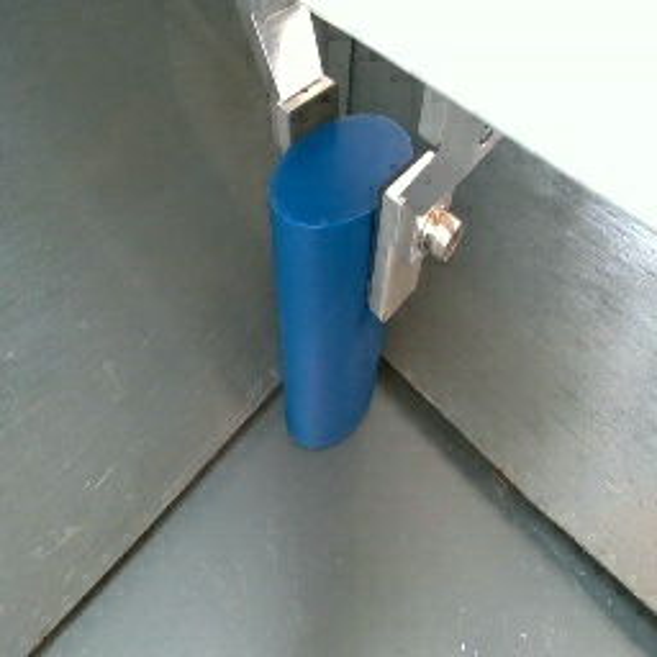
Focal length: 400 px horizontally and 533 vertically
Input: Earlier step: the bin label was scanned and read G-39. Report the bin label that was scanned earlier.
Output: G-39
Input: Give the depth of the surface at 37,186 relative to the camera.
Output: 5.5 inches
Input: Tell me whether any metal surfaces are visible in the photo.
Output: Yes, there are metal surfaces in view.
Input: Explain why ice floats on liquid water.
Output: Ice floats because water expands as it freezes, making it less dense than the liquid.
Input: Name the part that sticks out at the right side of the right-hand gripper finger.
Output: a metal bolt
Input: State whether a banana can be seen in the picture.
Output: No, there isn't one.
